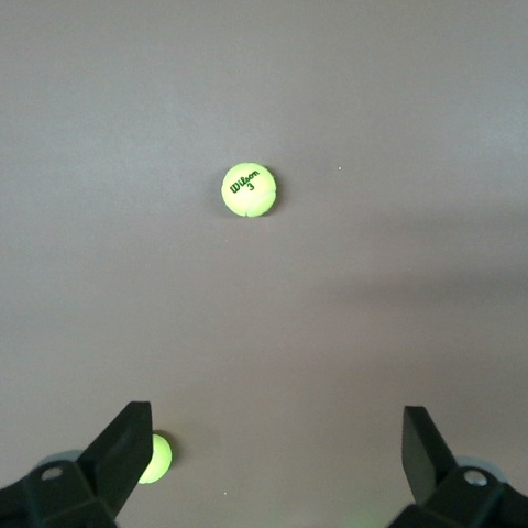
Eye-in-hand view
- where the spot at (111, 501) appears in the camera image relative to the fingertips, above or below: below
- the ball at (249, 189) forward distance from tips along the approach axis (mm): 372
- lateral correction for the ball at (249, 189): left
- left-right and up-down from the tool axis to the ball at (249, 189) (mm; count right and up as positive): [-59, 127]
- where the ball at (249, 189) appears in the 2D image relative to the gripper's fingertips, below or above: above
